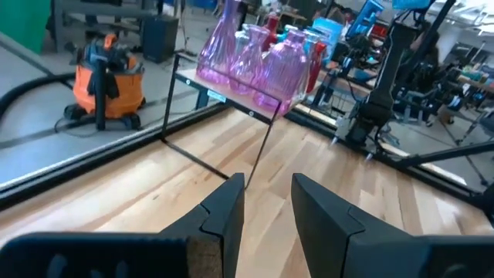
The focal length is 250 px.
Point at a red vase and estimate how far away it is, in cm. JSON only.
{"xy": [316, 59], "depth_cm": 55.6}
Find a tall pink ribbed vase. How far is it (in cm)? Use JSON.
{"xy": [214, 59], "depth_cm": 43.9}
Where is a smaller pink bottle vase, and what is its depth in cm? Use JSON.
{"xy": [245, 69], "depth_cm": 41.9}
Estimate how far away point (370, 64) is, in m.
1.848
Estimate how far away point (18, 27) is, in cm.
274.0
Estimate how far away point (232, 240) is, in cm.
7.2
